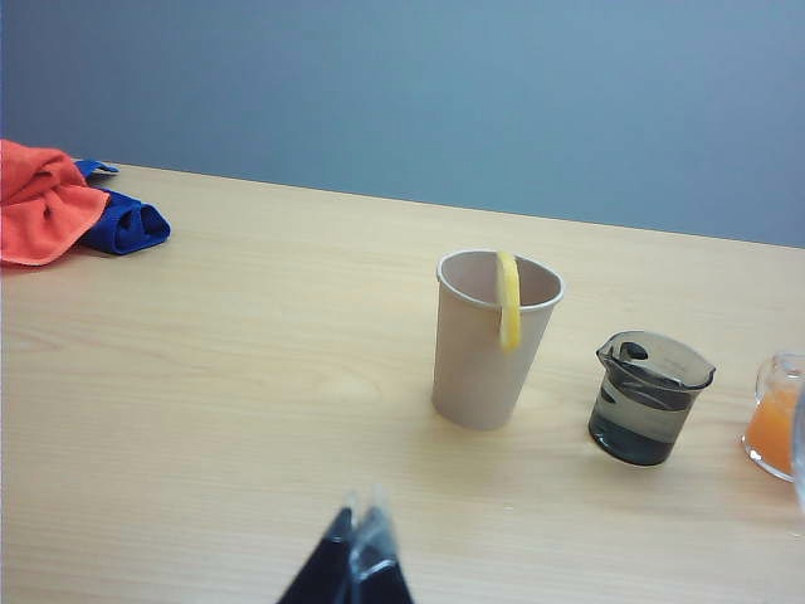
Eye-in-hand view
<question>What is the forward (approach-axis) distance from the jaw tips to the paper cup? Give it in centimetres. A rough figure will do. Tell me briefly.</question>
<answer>Around 19cm to go.</answer>
